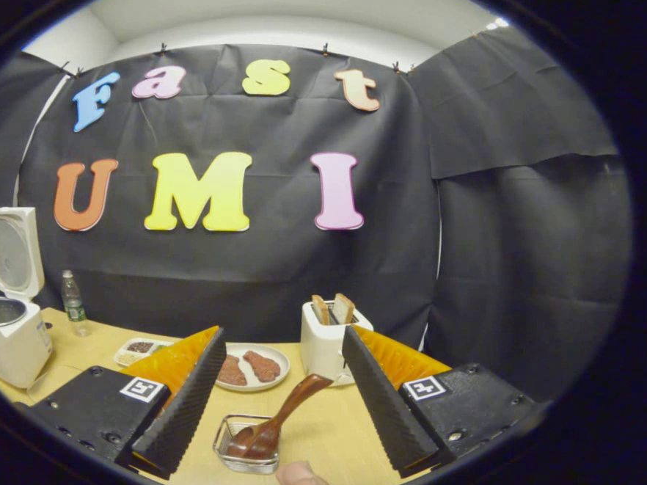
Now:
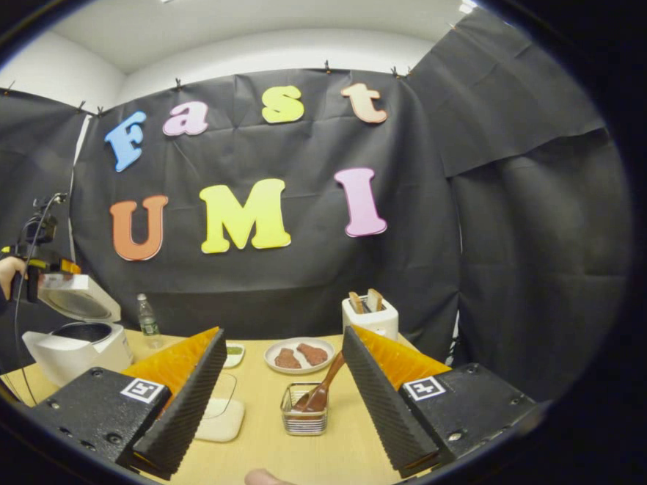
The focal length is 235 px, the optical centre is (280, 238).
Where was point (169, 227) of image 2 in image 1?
[114, 195]
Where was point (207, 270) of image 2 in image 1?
[148, 250]
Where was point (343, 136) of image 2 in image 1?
[328, 119]
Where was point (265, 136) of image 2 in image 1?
[239, 106]
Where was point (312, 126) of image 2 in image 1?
[295, 103]
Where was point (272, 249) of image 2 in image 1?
[226, 233]
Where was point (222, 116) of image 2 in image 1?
[198, 82]
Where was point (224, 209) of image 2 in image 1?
[177, 180]
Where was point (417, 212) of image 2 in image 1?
[397, 211]
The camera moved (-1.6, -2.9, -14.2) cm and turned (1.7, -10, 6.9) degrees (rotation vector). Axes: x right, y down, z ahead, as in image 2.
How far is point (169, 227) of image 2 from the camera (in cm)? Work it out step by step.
Same point in image 1: (114, 195)
Lens distortion: too large to triangulate
Depth by eye ≈ 90.4 cm
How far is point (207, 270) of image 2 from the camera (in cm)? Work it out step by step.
Same point in image 1: (148, 250)
Lens distortion: too large to triangulate
Depth by eye ≈ 89.9 cm
